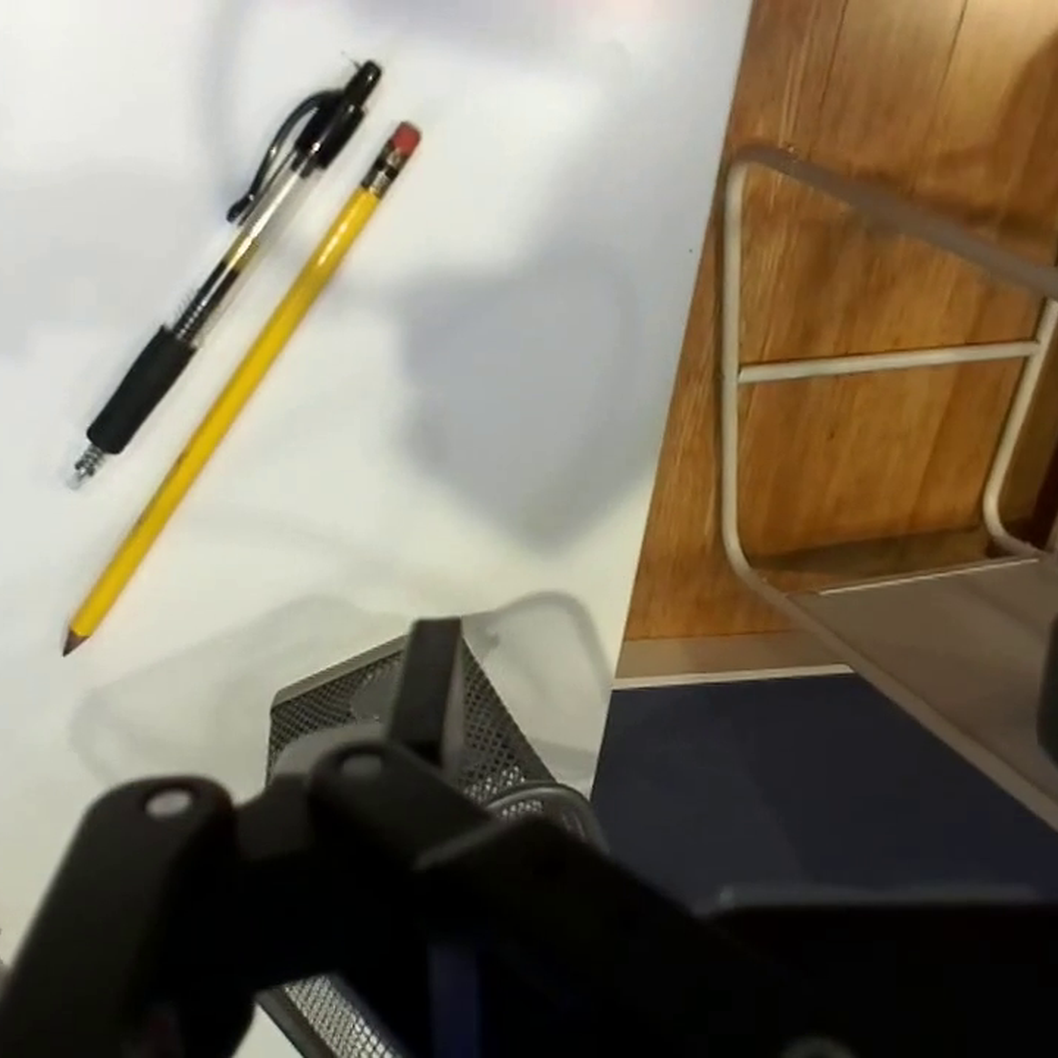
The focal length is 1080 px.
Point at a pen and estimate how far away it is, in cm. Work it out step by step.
Position in the image: (331, 108)
Edges: (72, 473), (366, 61)
Apparent span = √((366 − 72)² + (473 − 61)²) = 506 px
Real span ≈ 14.0 cm
Distance from the camera = focal length × real span / apparent span = 1080 × 14.0 / 506 = 29.9 cm
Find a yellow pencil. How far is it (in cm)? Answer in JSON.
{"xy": [397, 152], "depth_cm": 29.2}
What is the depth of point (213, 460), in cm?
32.2
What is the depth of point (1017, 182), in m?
1.233
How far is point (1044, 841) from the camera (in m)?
1.078
